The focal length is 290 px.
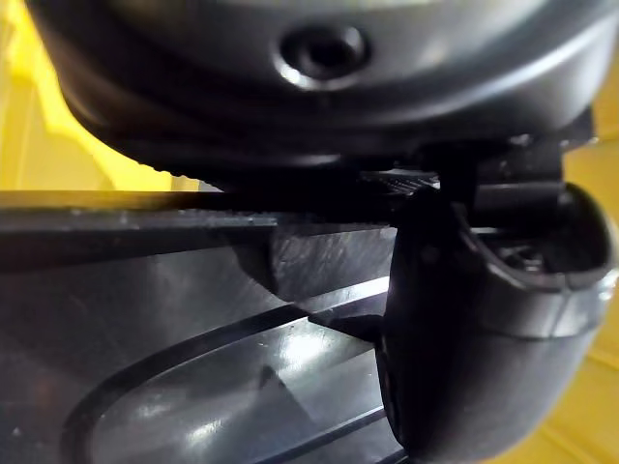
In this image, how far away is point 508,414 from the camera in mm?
60

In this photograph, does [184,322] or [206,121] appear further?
[184,322]

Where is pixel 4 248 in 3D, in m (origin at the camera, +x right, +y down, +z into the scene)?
(-0.069, 0.000, 0.061)

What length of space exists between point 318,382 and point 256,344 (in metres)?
0.035

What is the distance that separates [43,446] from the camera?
0.283ft

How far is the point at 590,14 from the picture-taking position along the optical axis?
0.123ft

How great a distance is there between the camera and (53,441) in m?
0.088

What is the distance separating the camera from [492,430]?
2.52 inches

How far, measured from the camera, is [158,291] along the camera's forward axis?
79 mm

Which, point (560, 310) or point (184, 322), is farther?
point (184, 322)

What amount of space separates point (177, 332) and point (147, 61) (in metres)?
0.070

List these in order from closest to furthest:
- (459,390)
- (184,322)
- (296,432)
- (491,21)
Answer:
1. (491,21)
2. (459,390)
3. (184,322)
4. (296,432)

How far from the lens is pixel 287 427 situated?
0.119 meters

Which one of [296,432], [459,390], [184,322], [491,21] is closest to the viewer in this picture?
[491,21]

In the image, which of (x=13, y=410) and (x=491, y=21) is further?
(x=13, y=410)

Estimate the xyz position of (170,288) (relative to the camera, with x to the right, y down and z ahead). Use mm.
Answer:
(-42, 11, 80)

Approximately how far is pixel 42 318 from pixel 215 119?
7.1 cm

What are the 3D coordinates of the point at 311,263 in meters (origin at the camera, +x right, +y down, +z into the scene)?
(-0.003, 0.005, 0.088)

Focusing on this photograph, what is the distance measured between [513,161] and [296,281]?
6.4 centimetres

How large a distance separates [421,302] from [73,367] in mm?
98

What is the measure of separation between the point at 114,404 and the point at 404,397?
0.292ft

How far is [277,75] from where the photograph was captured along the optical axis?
4.9cm

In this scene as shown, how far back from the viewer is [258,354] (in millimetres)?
102
